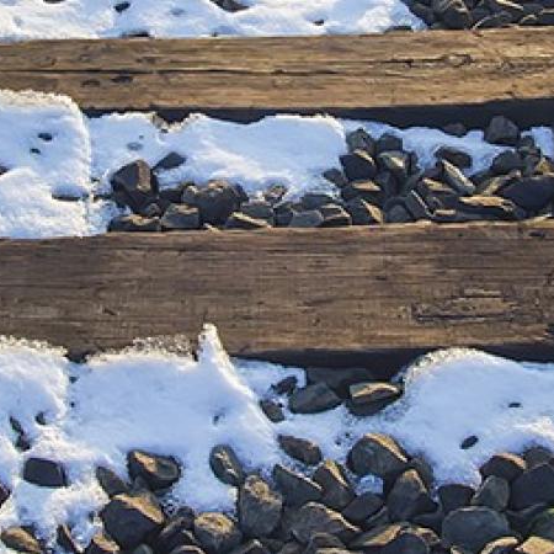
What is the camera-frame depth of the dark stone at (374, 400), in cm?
351.4
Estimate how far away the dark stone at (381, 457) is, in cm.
336.5
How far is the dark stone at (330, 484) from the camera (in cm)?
331.4
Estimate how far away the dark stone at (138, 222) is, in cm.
406.2
